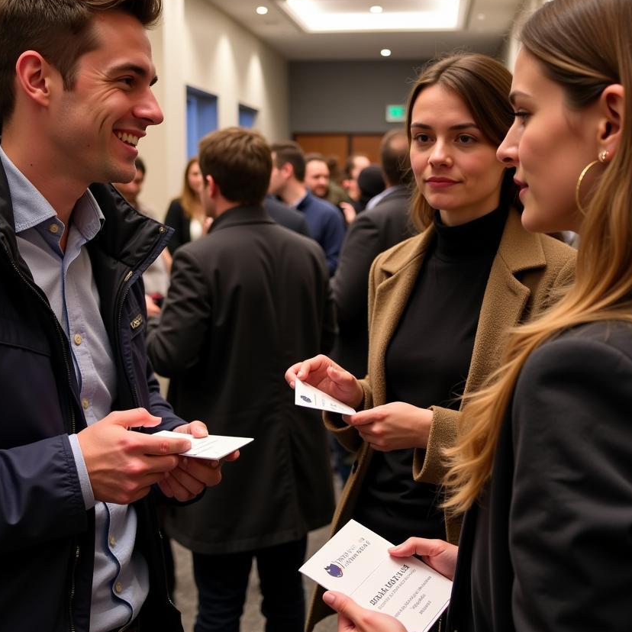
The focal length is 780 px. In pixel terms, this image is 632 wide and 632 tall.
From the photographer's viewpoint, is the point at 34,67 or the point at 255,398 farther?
the point at 255,398

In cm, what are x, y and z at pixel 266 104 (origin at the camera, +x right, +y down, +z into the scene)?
(-85, -363, 1350)

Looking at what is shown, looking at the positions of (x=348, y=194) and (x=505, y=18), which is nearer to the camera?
(x=348, y=194)

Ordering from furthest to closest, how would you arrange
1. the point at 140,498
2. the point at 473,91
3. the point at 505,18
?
the point at 505,18 → the point at 473,91 → the point at 140,498

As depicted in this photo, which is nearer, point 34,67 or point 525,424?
point 525,424

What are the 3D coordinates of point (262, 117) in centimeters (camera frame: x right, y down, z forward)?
(-89, -336, 1323)

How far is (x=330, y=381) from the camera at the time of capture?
1.81 metres

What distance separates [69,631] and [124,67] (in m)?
1.03

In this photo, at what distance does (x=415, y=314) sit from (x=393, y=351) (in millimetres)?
104

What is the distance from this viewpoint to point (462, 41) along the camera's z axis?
13.4 meters

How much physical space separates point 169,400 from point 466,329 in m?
1.35

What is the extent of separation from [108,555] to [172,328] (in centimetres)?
114

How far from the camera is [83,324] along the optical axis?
4.91ft

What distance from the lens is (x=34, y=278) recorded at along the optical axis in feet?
4.66

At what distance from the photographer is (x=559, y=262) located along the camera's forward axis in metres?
1.70

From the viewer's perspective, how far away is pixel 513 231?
69.4 inches

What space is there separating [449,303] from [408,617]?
2.59 ft

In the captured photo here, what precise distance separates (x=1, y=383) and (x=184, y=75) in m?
8.38

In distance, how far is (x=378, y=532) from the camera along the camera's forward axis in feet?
5.81

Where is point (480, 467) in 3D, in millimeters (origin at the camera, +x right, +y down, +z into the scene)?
(204, 188, 966)

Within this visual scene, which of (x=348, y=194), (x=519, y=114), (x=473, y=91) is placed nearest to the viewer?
(x=519, y=114)

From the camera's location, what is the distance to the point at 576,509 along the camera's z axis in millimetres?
764

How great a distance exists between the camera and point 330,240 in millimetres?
5342
